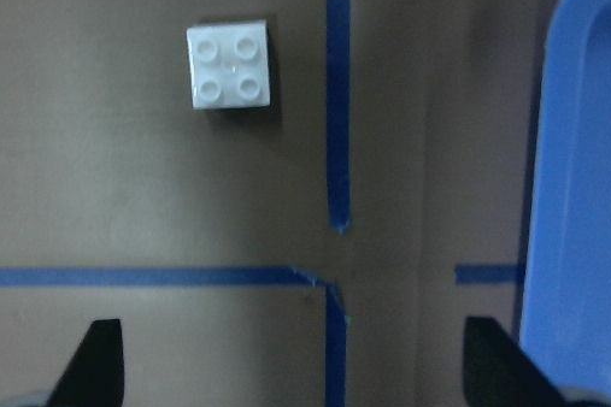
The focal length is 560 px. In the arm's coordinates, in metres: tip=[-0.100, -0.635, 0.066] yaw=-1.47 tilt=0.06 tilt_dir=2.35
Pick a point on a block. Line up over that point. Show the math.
Block: at (227, 53)
Where the gripper would land: (290, 220)
Gap right in the picture ≈ -0.026 m
Gap up in the picture ≈ 0.076 m
Picture right, in the arm's axes = (cos(yaw), sin(yaw)) = (cos(-1.47), sin(-1.47)) = (0.101, -0.995)
Picture up, in the arm's axes = (-sin(yaw), cos(yaw)) = (0.995, 0.101)
Move = gap right × picture right + gap up × picture up = -0.026 × (0.101, -0.995) + 0.076 × (0.995, 0.101) = (0.073, 0.034) m
New position = tip + move = (-0.100, -0.635) + (0.073, 0.034) = (-0.027, -0.601) m
Distance to move = √(0.073² + 0.034²) = 0.081 m
Lined up before the move (within 0.02 m)? 0.081 ≥ 0.02, so no
